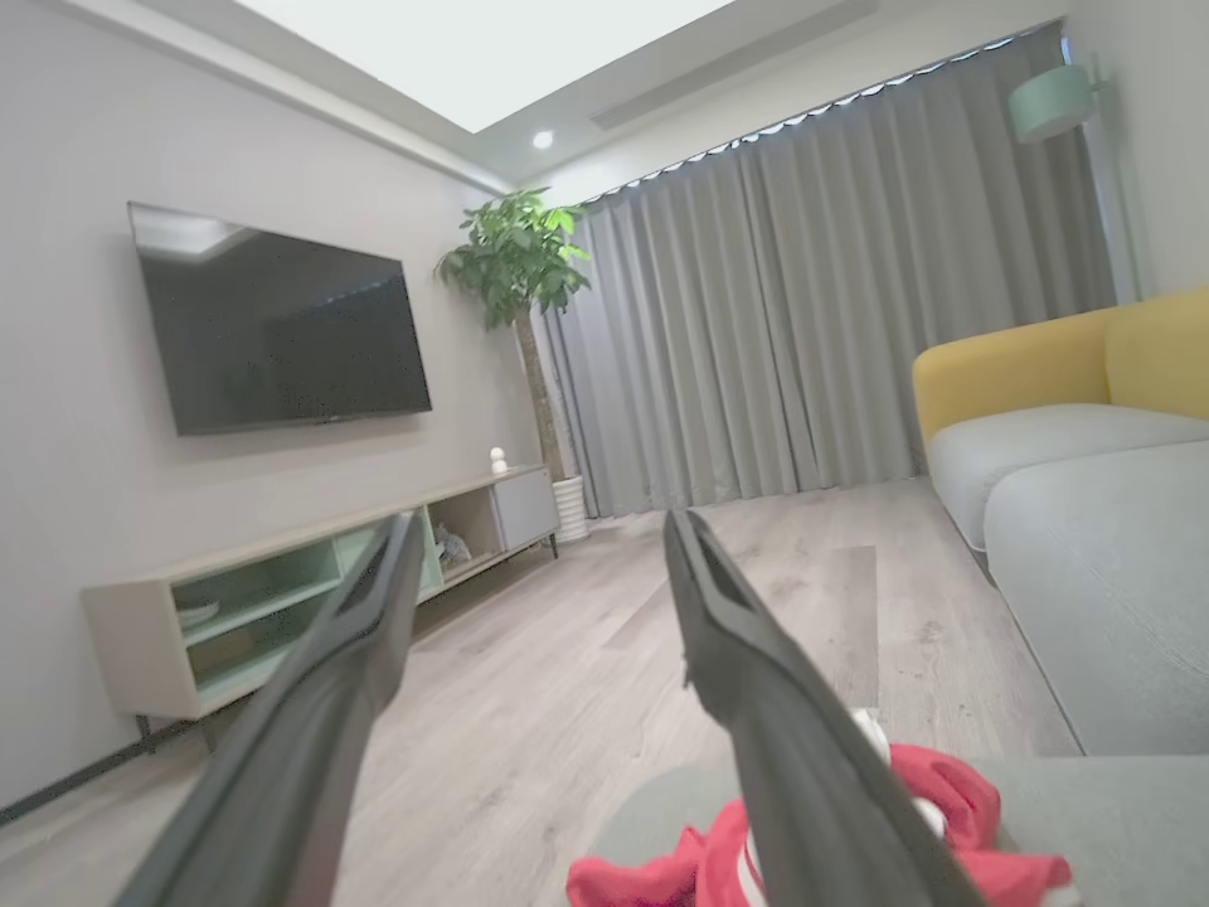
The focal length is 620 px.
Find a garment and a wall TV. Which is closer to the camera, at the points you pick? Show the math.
Garment: at (962, 808), depth: about 31.6 cm
Wall TV: at (287, 328), depth: about 223.4 cm
Compare the depths: 31.6 < 223.4
Closer: garment
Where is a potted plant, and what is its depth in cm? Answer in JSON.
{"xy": [513, 252], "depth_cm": 313.8}
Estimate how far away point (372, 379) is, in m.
2.569
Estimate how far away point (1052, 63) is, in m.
2.765
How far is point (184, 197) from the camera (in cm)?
207.1
